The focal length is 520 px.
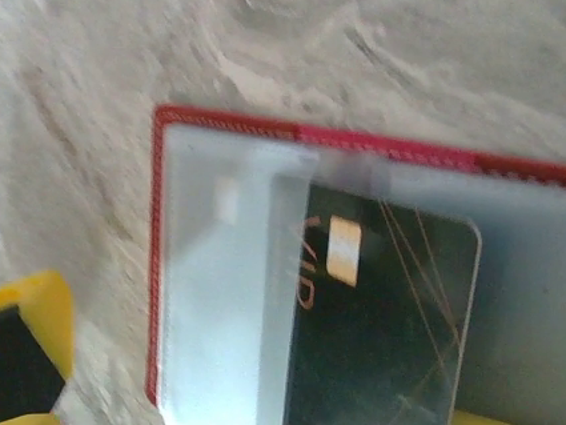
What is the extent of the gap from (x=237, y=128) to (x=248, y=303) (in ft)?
0.158

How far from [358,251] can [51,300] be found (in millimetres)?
129

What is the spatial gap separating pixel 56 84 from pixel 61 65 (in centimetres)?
1.1

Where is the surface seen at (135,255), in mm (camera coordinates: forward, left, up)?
(189, 55, -16)

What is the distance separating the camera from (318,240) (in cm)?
10.1

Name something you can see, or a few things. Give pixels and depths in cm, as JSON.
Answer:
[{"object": "black card", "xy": [377, 373], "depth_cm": 9.2}]

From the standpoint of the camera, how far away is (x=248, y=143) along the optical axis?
0.454ft

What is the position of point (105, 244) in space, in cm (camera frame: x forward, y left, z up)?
(20.6, 7.2, -1.3)

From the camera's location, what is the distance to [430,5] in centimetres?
10.0

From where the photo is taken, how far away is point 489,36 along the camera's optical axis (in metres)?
0.093

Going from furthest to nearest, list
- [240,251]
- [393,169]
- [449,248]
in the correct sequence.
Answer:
[240,251] > [393,169] > [449,248]

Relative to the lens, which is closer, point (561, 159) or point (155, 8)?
point (561, 159)

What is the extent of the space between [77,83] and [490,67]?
168 mm

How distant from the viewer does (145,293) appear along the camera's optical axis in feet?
0.611

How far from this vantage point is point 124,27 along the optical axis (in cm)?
17.8

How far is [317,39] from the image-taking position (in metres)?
0.119

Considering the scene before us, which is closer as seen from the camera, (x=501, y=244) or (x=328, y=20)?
(x=501, y=244)

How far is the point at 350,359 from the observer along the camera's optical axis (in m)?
0.097
